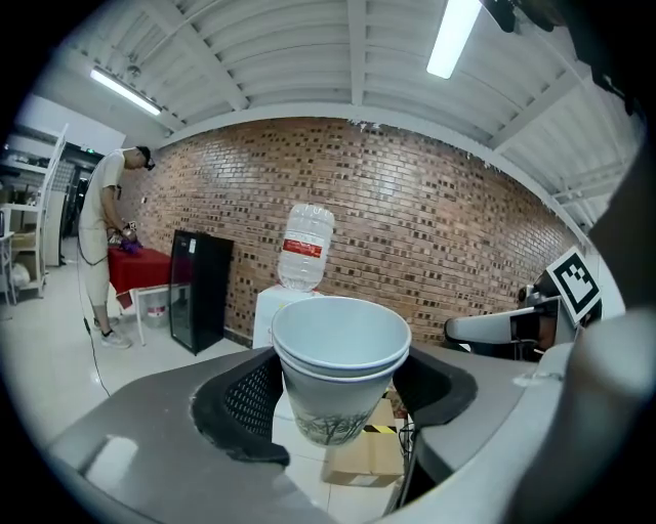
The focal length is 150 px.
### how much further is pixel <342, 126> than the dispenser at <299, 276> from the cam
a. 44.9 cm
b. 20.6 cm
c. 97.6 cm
a

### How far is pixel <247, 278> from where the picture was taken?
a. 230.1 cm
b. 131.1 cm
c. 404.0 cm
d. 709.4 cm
b

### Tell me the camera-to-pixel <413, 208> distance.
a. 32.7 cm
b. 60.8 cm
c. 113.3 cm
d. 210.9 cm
c

